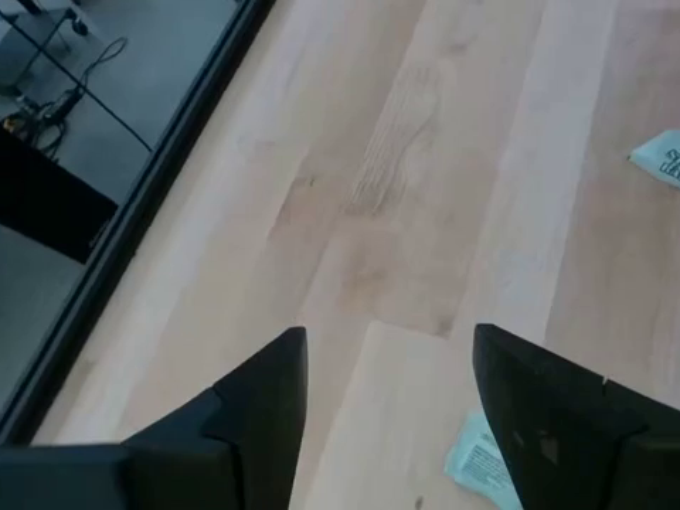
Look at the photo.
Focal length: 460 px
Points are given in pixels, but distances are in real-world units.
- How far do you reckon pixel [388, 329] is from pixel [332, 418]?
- Roughly 58 mm.
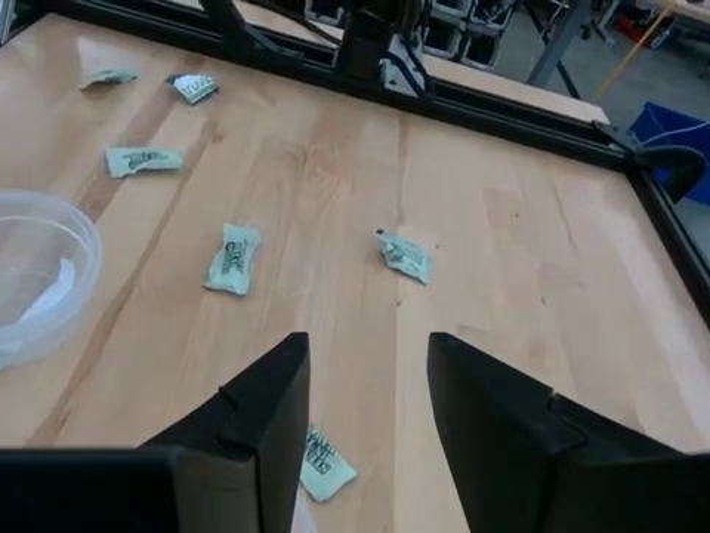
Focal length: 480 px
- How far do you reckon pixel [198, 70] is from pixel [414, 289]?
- Roughly 354 mm.
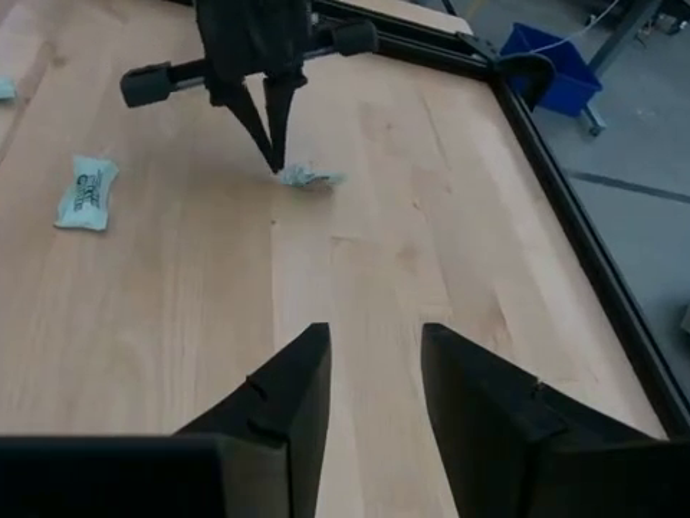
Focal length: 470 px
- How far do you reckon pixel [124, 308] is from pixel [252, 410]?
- Roughly 244 mm.
